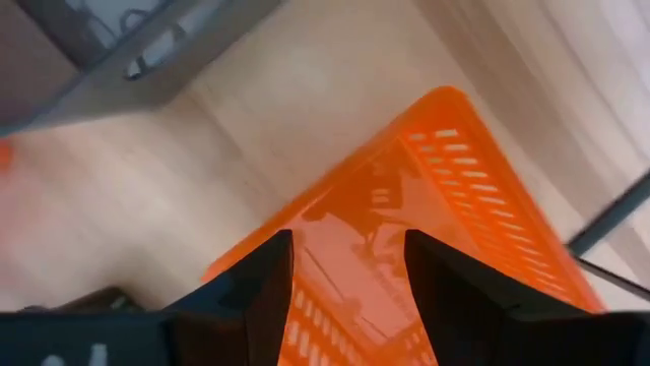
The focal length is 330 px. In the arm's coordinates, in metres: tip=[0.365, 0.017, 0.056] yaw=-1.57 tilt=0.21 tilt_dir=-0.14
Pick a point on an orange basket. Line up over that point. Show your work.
Orange basket: at (406, 212)
Where the gripper would land: (339, 201)
Error right in the image: about 0.036 m
Error up in the image: about -0.007 m
Image right, in the arm's axes = (cos(yaw), sin(yaw)) = (cos(-1.57), sin(-1.57)) = (0.001, -1.000)
Image up, in the arm's axes = (-sin(yaw), cos(yaw)) = (1.000, 0.001)
Move = error right * image right + error up * image up = 0.036 * (0.001, -1.000) + (-0.007) * (1.000, 0.001) = (-0.007, -0.036) m
Target = tip + move = (0.365, 0.017) + (-0.007, -0.036) = (0.358, -0.019) m
Distance to move = sqrt((-0.007)^2 + (-0.036)^2) = 0.037 m
Lined up before moving (within 0.02 m)? 0.037 >= 0.02, so no
